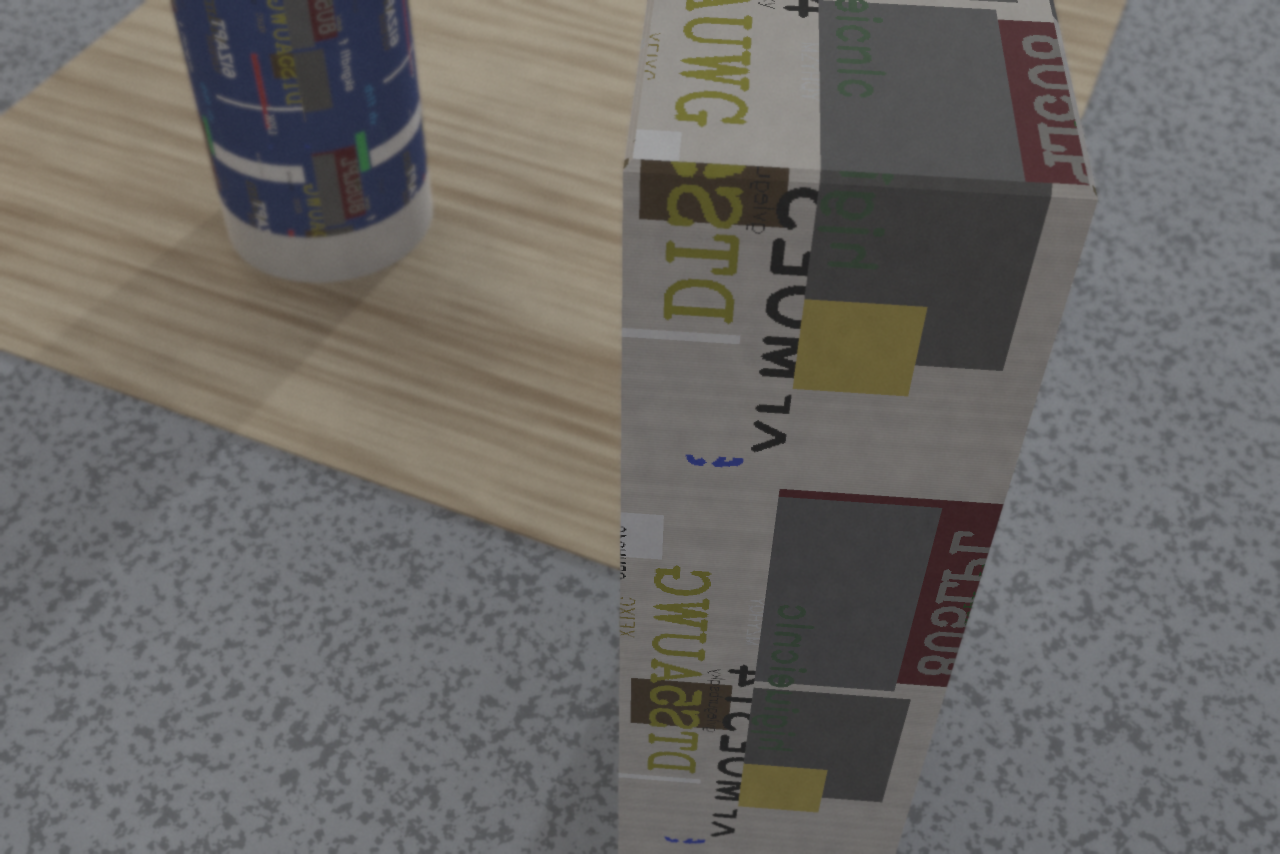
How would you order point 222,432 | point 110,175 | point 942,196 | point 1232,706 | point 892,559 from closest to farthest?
point 942,196
point 892,559
point 1232,706
point 222,432
point 110,175

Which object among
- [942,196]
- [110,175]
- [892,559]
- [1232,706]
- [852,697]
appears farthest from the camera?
[110,175]

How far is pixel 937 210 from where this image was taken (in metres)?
0.122

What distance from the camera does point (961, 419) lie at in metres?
0.140

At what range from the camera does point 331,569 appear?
311 millimetres

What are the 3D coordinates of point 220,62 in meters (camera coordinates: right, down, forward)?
(-0.096, -0.083, 0.328)

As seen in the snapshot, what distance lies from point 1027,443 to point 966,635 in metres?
0.059

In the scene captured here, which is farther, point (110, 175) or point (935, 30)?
point (110, 175)

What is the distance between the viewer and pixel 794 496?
0.495ft

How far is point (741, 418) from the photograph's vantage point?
143 mm

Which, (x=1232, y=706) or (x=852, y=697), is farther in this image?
(x=1232, y=706)

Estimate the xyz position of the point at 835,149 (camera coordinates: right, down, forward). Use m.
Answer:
(0.017, -0.024, 0.123)

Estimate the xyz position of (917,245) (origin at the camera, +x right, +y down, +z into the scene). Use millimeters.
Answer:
(24, -16, 125)

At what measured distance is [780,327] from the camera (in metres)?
0.134

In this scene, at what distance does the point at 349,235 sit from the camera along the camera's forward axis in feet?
1.195

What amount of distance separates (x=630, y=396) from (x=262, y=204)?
240mm

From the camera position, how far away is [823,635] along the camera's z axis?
169 millimetres

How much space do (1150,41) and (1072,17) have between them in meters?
0.026

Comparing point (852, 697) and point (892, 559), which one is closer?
point (892, 559)

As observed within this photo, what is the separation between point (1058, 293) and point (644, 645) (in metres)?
0.070

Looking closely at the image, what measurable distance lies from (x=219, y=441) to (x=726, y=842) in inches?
7.05

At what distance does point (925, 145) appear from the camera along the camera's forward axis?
12.4 cm
